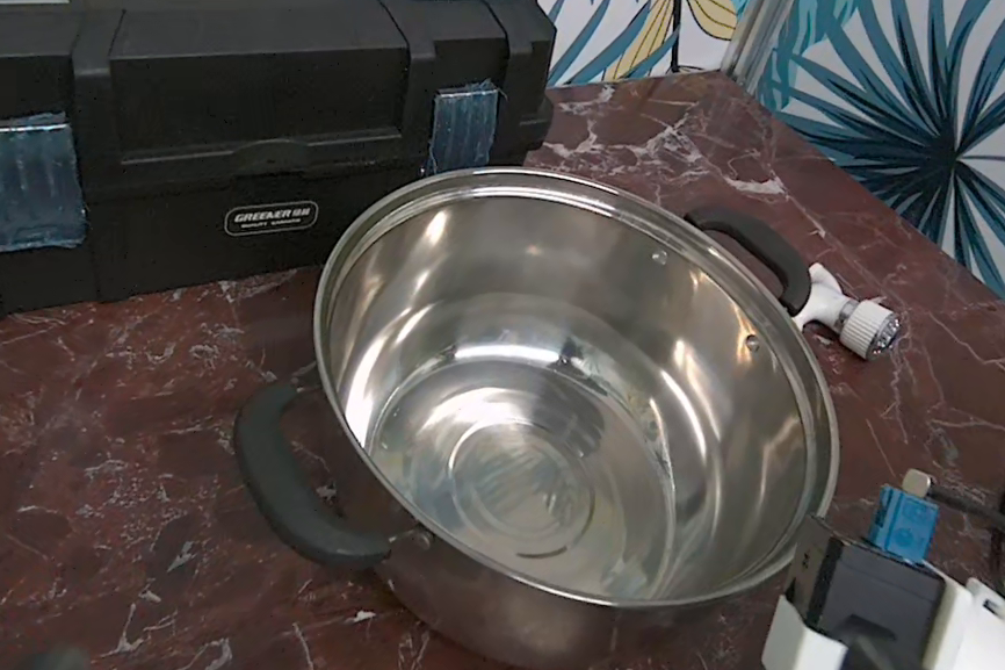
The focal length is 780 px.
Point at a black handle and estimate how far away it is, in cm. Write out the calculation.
Pixel: (303, 523)
Edges: (249, 399), (349, 568)
Apparent size = √((349 - 249)² + (568 - 399)²) = 196 px
True size ≈ 7.4 cm
Distance = focal length · true size / apparent size = 780 · 7.4 / 196 = 29.4 cm
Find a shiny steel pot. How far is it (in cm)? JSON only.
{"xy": [573, 388], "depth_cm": 50.8}
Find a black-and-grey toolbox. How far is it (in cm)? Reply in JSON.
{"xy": [132, 87], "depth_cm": 41.0}
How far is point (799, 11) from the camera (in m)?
0.922
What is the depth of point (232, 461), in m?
0.435
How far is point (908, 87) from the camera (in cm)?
82.0
